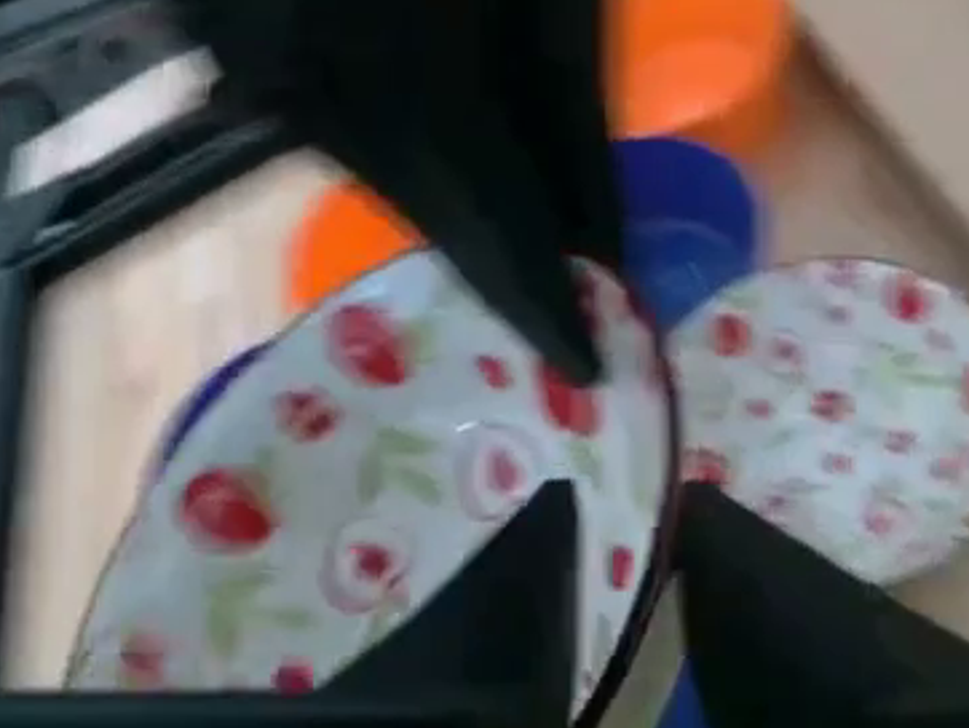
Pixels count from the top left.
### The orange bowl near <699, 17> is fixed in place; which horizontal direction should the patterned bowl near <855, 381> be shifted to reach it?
left

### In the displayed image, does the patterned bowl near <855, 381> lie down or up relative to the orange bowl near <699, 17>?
down

